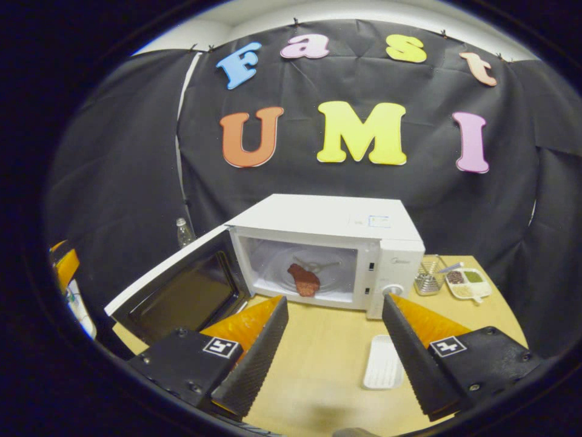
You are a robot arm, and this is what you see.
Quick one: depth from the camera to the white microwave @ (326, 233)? around 0.350m
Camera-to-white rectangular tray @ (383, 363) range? around 0.243m
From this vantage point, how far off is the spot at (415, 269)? around 0.286m
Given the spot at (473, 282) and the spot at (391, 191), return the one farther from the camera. the spot at (391, 191)
